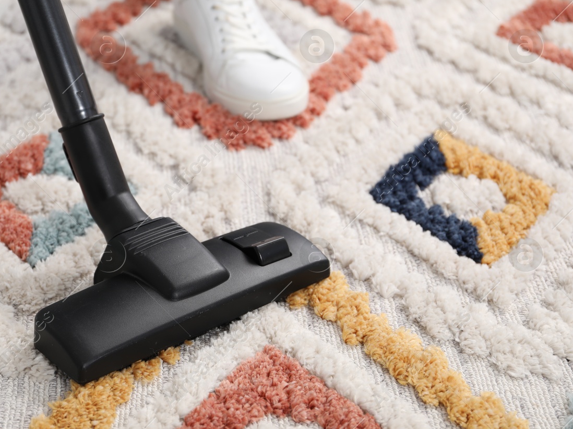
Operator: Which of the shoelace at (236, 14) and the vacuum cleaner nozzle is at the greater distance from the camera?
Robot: the shoelace
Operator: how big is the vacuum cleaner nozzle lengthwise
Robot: 23.4 cm
